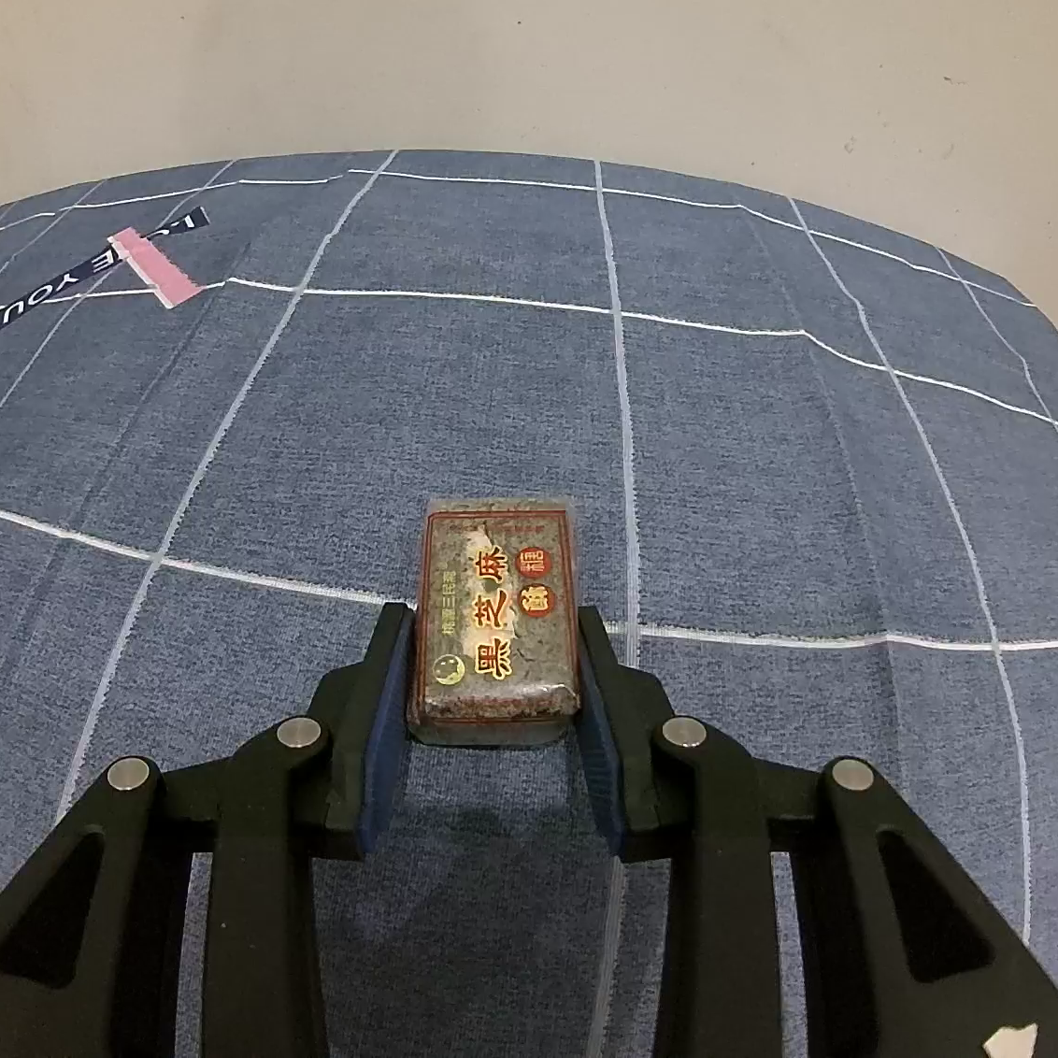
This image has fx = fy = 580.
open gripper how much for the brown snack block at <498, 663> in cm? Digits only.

3.0

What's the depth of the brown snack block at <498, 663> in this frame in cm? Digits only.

10.2

